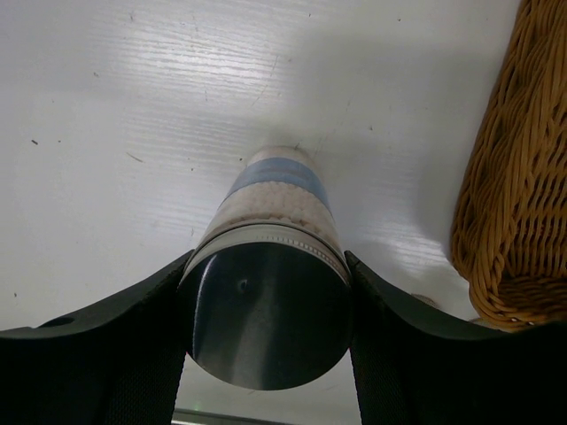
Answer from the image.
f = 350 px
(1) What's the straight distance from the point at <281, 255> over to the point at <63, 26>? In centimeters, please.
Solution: About 22.1 centimeters
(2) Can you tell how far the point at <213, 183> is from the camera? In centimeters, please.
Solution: About 24.9 centimeters
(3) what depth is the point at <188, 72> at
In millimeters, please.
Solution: About 222 millimeters
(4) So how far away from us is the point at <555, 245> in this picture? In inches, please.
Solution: About 9.9 inches
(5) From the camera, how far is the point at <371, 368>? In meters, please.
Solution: About 0.093 meters
